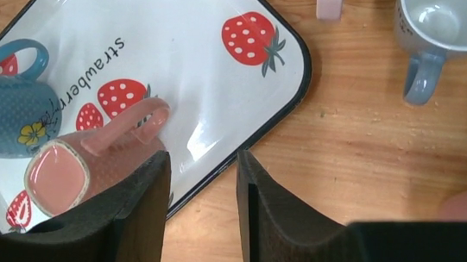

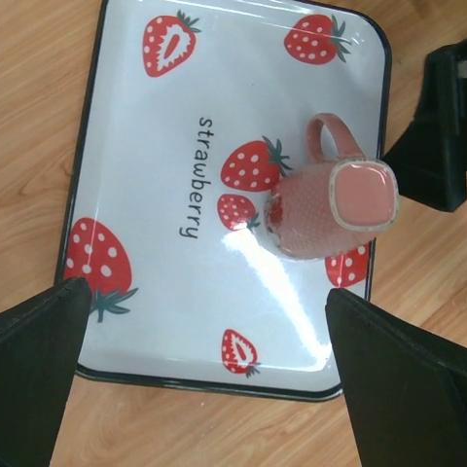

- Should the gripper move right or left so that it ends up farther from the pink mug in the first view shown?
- Right.
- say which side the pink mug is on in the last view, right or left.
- Right.
